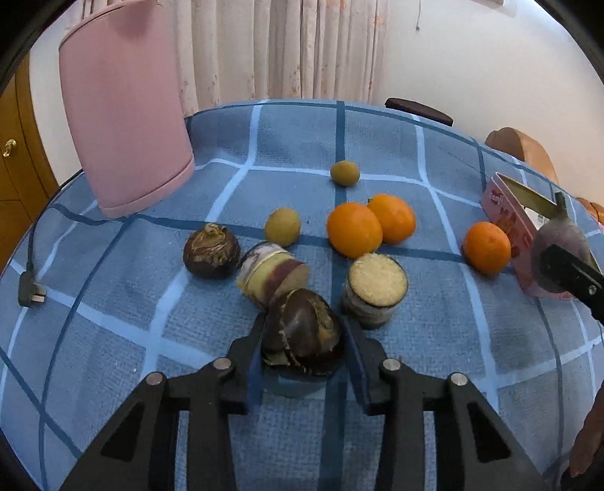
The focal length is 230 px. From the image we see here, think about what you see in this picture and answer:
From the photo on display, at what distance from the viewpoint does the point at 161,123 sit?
164 millimetres

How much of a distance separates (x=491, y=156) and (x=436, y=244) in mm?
230

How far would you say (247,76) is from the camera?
0.794 metres

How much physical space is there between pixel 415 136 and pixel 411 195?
99 mm

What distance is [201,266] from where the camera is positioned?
0.132m

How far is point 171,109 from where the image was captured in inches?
6.68

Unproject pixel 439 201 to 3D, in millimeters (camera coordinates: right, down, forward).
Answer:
(142, -61, 209)

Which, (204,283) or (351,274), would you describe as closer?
(351,274)

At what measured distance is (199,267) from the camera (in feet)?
0.433

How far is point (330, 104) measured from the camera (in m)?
0.246

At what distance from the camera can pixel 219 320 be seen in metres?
0.124

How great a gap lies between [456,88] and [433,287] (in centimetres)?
252.1

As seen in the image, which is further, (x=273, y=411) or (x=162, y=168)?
(x=162, y=168)

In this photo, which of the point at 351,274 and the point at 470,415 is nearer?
the point at 470,415

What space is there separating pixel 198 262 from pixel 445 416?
5.71 inches

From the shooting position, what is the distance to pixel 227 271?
0.139 m

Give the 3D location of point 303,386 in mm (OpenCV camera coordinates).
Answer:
(0, 63, 103)
